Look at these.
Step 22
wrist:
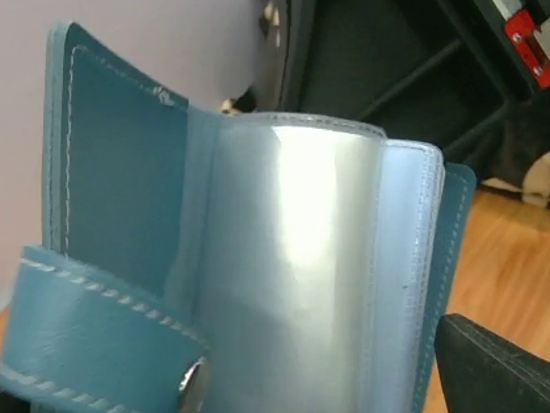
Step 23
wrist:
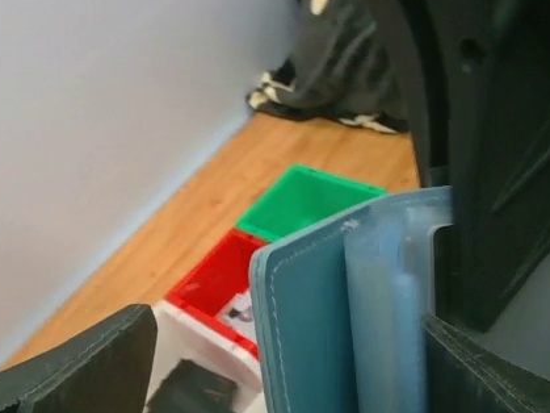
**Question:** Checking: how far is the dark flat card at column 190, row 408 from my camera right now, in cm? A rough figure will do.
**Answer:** 58 centimeters

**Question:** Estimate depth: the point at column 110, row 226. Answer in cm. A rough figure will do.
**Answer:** 86 centimeters

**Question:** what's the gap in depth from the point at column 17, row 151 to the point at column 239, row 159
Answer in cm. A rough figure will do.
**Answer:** 18 centimeters

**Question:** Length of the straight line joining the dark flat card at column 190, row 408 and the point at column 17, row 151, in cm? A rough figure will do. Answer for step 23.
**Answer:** 40 centimeters

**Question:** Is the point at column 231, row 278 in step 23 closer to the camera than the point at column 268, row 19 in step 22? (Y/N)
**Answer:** Y

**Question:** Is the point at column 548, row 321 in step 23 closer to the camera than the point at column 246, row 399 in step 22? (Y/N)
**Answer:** N

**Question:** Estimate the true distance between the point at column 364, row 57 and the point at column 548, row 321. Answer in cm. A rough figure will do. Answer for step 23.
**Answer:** 65 centimeters

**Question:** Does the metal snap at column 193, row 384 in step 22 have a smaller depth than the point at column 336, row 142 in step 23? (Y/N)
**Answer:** Y

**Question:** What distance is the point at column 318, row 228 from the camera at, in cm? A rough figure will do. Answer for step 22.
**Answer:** 13 centimeters

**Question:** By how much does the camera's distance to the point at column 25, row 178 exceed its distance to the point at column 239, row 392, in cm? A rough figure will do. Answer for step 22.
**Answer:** 63 centimeters

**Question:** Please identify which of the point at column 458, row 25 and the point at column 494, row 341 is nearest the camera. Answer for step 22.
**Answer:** the point at column 494, row 341

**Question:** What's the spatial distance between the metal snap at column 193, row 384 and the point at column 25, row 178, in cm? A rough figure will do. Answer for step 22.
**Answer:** 74 centimeters

